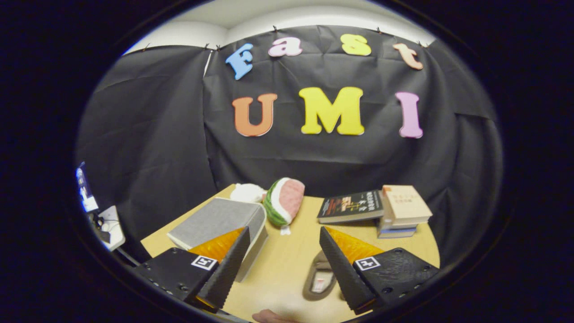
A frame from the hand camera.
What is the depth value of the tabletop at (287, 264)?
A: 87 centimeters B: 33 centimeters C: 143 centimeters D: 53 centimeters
B
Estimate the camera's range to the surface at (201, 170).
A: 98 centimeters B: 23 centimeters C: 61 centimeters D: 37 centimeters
A
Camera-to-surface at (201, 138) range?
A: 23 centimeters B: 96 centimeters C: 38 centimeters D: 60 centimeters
B
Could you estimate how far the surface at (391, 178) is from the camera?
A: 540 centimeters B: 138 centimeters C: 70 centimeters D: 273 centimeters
C
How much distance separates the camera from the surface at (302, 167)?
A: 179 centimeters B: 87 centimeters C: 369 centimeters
B
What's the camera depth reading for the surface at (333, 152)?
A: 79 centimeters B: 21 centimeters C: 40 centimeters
A
